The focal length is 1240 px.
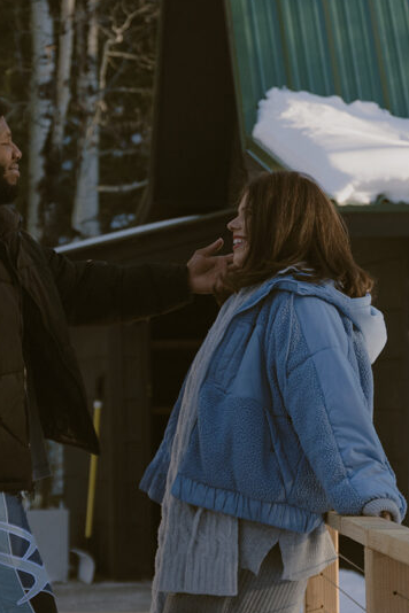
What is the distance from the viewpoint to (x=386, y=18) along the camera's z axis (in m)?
7.15

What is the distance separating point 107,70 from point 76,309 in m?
15.7

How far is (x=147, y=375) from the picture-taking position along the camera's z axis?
9.25 metres

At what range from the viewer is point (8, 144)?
3221mm

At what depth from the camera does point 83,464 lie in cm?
1094

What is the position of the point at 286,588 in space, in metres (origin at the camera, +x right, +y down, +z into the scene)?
(0.20, 0.67, 2.97)

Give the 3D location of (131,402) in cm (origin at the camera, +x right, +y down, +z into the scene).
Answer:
(-55, 72, 926)

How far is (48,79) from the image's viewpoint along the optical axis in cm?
1307

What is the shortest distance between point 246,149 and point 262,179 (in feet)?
11.2

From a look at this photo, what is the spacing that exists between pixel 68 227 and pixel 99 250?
976cm

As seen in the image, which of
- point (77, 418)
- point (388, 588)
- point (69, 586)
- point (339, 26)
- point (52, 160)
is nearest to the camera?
point (388, 588)

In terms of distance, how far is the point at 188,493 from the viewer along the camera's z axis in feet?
9.58

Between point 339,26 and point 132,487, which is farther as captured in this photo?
point 132,487

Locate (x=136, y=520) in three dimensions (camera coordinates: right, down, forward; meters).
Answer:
(-0.50, 1.57, 9.11)

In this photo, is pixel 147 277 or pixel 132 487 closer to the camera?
pixel 147 277

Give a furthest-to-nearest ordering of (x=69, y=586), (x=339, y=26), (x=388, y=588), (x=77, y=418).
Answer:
(x=69, y=586), (x=339, y=26), (x=77, y=418), (x=388, y=588)

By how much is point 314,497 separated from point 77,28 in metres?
13.0

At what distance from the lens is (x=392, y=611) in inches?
103

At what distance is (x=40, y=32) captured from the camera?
1328cm

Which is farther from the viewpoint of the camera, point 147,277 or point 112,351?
point 112,351

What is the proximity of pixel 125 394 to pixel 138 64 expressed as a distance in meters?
9.21

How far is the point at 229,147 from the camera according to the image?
31.4 feet

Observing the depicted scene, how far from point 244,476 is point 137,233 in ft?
17.9
